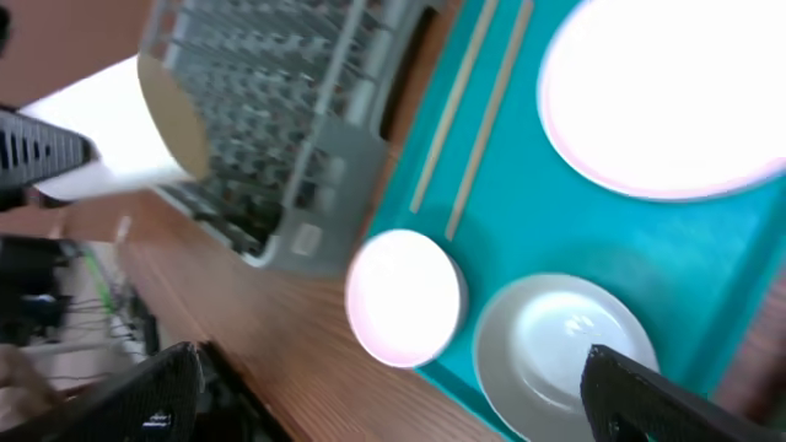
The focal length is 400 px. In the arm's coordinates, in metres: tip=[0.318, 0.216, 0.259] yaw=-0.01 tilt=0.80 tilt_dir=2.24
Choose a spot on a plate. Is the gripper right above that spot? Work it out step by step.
Plate: pixel (553, 314)
Spot straight below the gripper: (573, 312)
Gap right in the picture ≈ -0.015 m
Gap up in the picture ≈ -0.002 m
Picture right, in the arm's axes = (cos(yaw), sin(yaw)) = (cos(-0.01), sin(-0.01)) = (1.000, -0.010)
Picture up, in the arm's axes = (-sin(yaw), cos(yaw)) = (0.010, 1.000)
Move = gap right * picture right + gap up * picture up = -0.015 * (1.000, -0.010) + (-0.002) * (0.010, 1.000) = (-0.015, -0.002) m
Target = tip + move = (0.318, 0.216) + (-0.015, -0.002) = (0.303, 0.214) m
Length of the move = sqrt((-0.015)^2 + (-0.002)^2) = 0.015 m
Lined up (within 0.02 m)? 0.015 < 0.02, so yes
